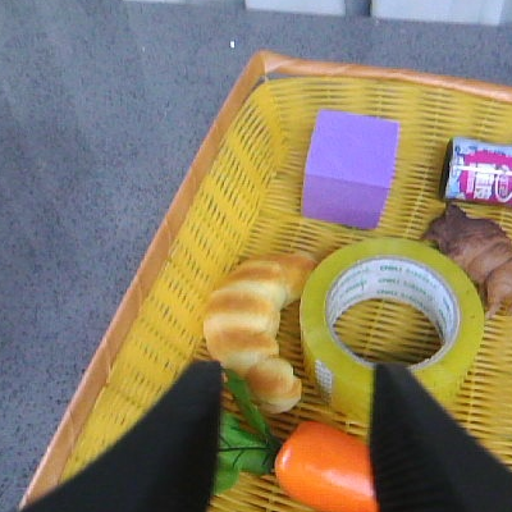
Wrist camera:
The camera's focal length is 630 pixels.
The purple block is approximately 0.060 m in width.
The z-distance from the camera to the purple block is 0.444 m.
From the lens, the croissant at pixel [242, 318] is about 0.389 m away.
